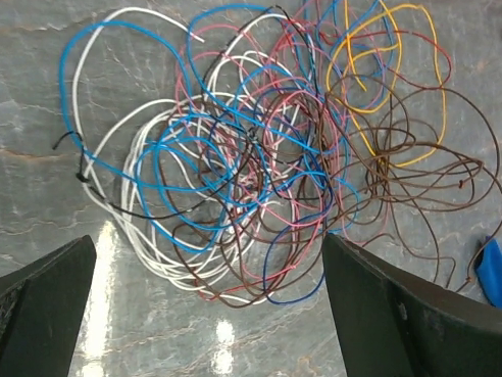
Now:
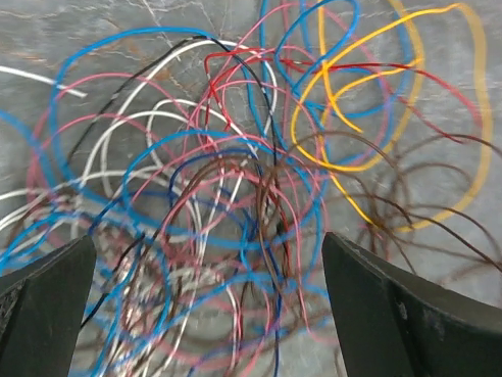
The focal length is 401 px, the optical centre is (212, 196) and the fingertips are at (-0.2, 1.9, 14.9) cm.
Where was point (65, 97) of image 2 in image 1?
[193, 41]
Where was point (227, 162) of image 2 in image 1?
[288, 98]
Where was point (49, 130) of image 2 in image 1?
[187, 58]
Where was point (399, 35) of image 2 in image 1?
[386, 27]
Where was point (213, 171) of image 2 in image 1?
[280, 102]
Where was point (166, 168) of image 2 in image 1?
[252, 96]
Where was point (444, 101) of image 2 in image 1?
[416, 77]
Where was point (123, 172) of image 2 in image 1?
[228, 94]
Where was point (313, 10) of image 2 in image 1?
[335, 3]
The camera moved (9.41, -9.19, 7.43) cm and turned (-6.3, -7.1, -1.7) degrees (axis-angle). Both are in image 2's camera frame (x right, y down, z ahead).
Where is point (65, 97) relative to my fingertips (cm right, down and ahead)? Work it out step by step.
Same point in image 1: (193, 41)
Lens distortion: small
With the camera's turn undone = (193, 41) rotated by (6.3, 7.1, 1.7) degrees = (249, -12)
Disparity in x = 249 − 65 = 184 px
Pixels from centre = 249 − 212 = 37 px
Depth = (focal length × move right − pixels from centre × move ahead) ÷ disparity = (401 × 9.41 − 37 × 7.43) ÷ 184 = (3773.41 − 274.91) ÷ 184 = 3498.5 ÷ 184 = 19.0 cm
Right of the camera = (x − centre x) × depth ÷ focal length = (65 − 212) × 19.0 ÷ 401 = -7.0 cm
Down from the camera = (y − centre y) × depth ÷ focal length = (97 − 196) × 19.0 ÷ 401 = -4.7 cm
Offset = (right, down, depth) − fingertips = (-7.0, -4.7, 19.0) − (-0.2, 1.9, 14.9) = (-6.8, -6.6, 4.1) cm
Between the fingers? no
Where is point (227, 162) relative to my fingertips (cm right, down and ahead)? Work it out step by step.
Same point in image 1: (288, 98)
Lens distortion: small
With the camera's turn undone = (288, 98) rotated by (6.3, 7.1, 1.7) degrees = (348, 49)
Disparity in x = 348 − 227 = 121 px
Pixels from centre = 348 − 212 = 136 px
Depth = (focal length × move right − pixels from centre × move ahead) ÷ disparity = (401 × 9.41 − 136 × 7.43) ÷ 121 = (3773.41 − 1010.48) ÷ 121 = 2762.93 ÷ 121 = 22.8 cm
Right of the camera = (x − centre x) × depth ÷ focal length = (227 − 212) × 22.8 ÷ 401 = 0.9 cm
Down from the camera = (y − centre y) × depth ÷ focal length = (162 − 196) × 22.8 ÷ 401 = -1.9 cm
Offset = (right, down, depth) − fingertips = (0.9, -1.9, 22.8) − (-0.2, 1.9, 14.9) = (1.1, -3.8, 7.9) cm
Between the fingers? no
